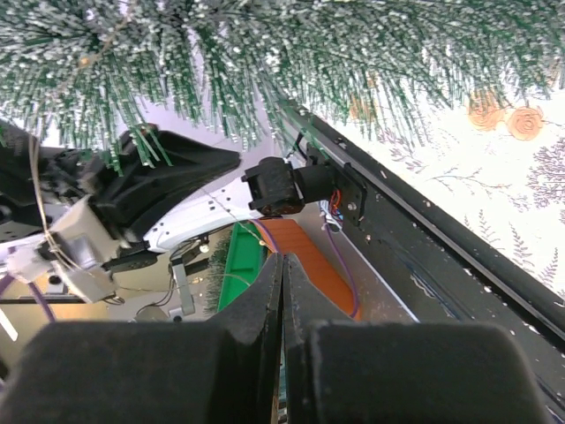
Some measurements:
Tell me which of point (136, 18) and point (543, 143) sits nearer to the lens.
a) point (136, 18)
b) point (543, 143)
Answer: a)
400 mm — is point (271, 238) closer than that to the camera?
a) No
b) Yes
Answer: a)
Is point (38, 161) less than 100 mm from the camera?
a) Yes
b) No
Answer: b)
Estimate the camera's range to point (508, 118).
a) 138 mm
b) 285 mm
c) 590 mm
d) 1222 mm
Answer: b)
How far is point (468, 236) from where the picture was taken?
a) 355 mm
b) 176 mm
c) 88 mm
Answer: a)
